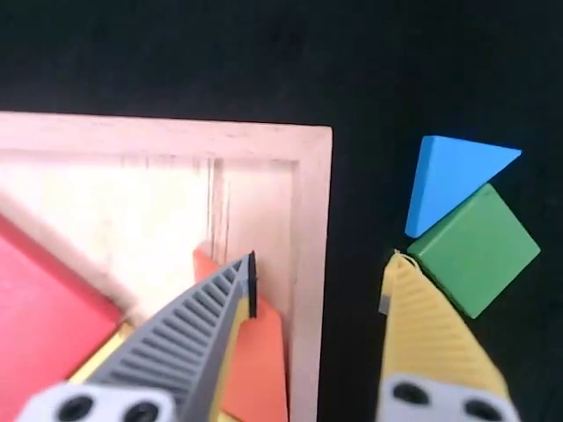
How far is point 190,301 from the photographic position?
10.4 cm

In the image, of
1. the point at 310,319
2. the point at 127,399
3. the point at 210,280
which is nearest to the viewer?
the point at 127,399

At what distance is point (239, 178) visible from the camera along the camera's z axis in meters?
0.12

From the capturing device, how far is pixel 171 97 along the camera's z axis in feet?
0.38

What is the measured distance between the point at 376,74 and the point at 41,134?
3.91 inches

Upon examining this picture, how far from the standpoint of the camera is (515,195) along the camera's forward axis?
0.472 ft

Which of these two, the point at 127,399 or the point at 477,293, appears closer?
the point at 127,399

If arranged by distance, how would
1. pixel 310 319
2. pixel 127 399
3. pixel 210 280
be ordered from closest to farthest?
pixel 127 399
pixel 210 280
pixel 310 319

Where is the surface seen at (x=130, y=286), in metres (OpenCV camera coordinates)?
(-0.043, 0.024, 0.122)

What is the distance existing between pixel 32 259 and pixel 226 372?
2.40 inches

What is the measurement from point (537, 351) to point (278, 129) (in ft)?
0.45

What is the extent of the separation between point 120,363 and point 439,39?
129mm

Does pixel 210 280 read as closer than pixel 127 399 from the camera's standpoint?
No

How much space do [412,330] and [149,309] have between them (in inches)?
3.04

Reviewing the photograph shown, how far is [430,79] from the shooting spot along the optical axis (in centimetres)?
13.0

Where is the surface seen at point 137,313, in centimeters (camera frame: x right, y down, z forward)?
(-4.2, 3.3, 12.4)

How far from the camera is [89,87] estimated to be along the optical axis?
0.367 feet

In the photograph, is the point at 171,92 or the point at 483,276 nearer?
the point at 171,92

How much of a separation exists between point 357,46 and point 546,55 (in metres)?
0.07

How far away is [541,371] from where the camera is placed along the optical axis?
0.16 meters

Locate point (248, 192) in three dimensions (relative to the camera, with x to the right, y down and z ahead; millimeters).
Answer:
(-7, -4, 124)

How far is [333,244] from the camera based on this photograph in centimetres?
13.4

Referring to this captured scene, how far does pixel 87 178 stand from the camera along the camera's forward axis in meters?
0.12
